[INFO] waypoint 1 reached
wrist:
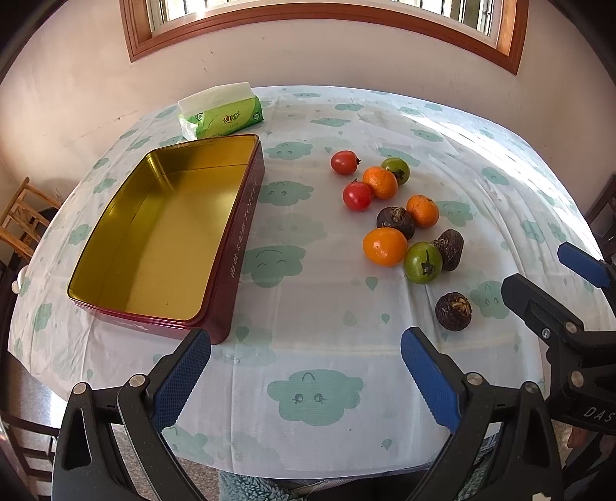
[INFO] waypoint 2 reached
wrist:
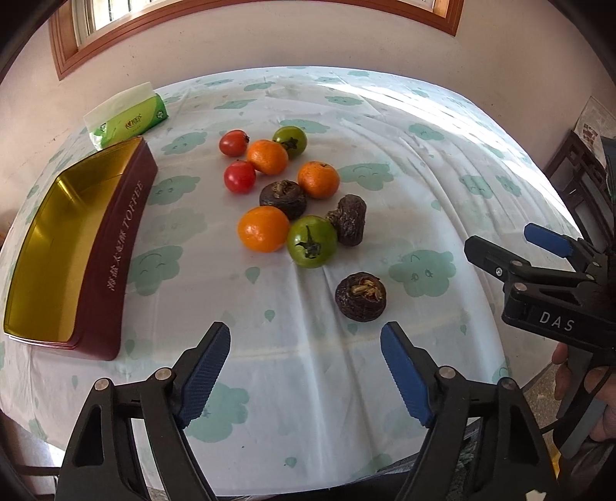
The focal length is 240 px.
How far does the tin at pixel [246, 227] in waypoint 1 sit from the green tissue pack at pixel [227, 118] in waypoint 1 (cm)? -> Roughly 24.0 cm.
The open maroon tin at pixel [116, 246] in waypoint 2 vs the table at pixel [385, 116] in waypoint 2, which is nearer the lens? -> The nearer one is the open maroon tin.
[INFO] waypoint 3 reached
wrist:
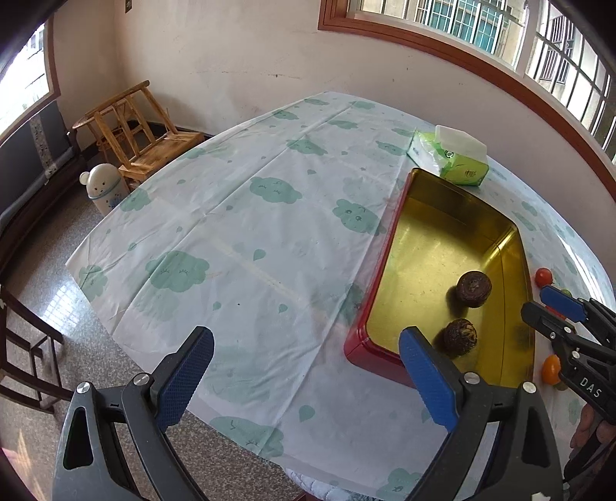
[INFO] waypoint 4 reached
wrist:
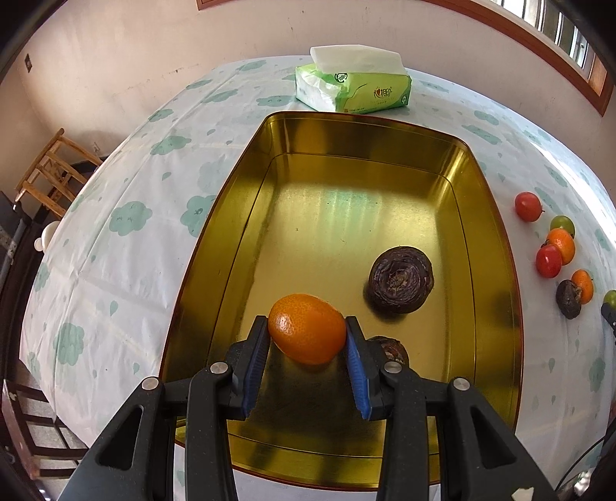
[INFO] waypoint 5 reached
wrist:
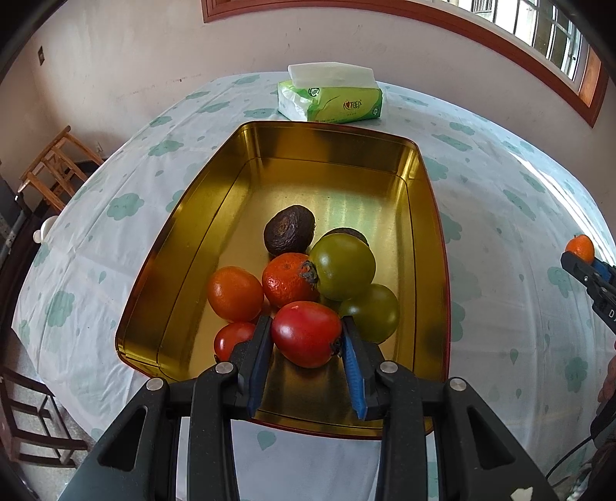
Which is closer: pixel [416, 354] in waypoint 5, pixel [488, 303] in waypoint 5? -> pixel [416, 354] in waypoint 5
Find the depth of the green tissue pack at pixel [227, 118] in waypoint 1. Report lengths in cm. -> Approximately 32.6 cm.
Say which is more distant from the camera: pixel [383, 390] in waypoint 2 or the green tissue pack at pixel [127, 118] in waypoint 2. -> The green tissue pack at pixel [127, 118] in waypoint 2 is deeper.
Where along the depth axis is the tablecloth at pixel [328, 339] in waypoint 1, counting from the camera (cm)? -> I'd say 17.7 cm.
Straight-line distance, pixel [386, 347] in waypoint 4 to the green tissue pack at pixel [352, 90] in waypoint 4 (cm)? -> roughly 25.7 cm
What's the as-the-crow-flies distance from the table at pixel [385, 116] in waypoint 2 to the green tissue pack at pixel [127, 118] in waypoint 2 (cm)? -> I get 41.9 cm.
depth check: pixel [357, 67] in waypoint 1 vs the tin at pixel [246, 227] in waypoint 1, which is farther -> pixel [357, 67] in waypoint 1
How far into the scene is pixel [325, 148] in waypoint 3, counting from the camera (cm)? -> Close to 35.1 cm.
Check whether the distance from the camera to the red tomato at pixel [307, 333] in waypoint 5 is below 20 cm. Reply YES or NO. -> YES
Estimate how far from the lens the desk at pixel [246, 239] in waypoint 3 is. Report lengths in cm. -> 23.2 cm.
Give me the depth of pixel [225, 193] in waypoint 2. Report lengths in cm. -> Close to 21.4 cm.
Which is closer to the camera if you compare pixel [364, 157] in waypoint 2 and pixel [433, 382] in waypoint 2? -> Pixel [433, 382] in waypoint 2 is the nearer one.
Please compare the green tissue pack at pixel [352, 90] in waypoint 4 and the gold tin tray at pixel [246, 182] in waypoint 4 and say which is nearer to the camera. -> The gold tin tray is closer.
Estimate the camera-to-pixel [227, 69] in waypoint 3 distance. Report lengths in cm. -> Roughly 89.9 cm from the viewpoint.
